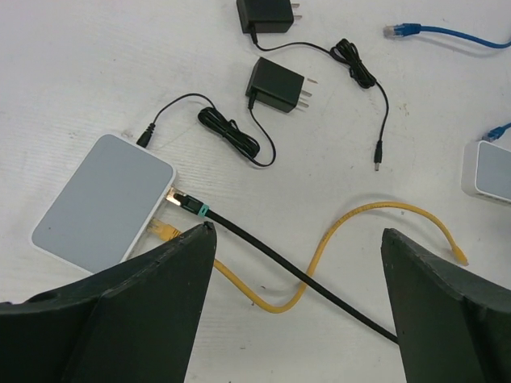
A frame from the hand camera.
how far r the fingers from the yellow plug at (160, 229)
173 mm

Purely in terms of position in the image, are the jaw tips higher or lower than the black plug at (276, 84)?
lower

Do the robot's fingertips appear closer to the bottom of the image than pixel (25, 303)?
no

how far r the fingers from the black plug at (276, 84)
226 mm

